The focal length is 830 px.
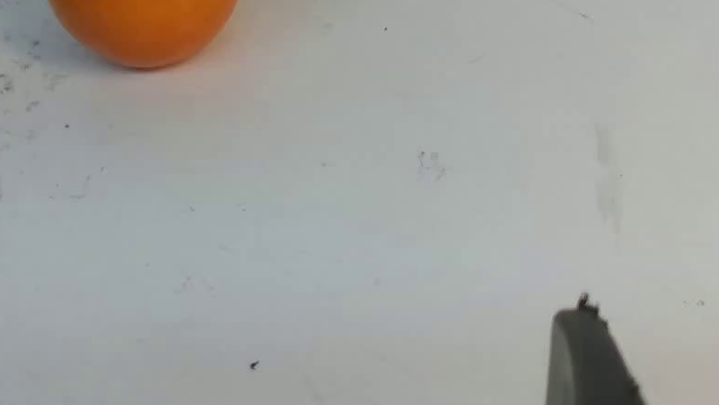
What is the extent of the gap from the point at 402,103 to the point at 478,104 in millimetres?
31

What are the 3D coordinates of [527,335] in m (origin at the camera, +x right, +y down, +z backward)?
(0.052, 0.041, -0.261)

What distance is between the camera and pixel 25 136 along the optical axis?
0.331m

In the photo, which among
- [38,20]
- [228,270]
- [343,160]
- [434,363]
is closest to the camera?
[434,363]

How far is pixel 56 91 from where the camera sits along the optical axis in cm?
35.0

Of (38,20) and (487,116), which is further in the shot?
(38,20)

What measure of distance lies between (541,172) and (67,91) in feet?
0.649

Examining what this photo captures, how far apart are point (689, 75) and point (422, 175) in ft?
0.420

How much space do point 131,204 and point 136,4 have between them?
0.263ft

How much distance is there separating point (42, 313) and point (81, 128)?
0.092 m

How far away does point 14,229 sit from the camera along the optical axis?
29.6cm

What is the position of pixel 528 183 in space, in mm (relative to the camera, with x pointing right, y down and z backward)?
(62, -7, -308)

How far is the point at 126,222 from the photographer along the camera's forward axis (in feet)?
0.974

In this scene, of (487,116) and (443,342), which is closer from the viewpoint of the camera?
(443,342)

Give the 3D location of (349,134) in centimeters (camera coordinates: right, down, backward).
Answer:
(-0.4, -2.7, -32.9)

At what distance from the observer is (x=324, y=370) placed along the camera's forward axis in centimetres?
25.3

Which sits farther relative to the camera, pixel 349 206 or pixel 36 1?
pixel 36 1

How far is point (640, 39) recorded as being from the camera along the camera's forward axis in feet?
1.214

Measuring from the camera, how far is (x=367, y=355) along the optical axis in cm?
25.7

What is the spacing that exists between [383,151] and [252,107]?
60mm

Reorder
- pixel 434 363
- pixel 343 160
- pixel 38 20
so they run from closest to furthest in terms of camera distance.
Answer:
pixel 434 363 → pixel 343 160 → pixel 38 20

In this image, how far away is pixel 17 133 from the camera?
0.332 m

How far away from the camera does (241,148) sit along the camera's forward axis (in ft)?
1.061
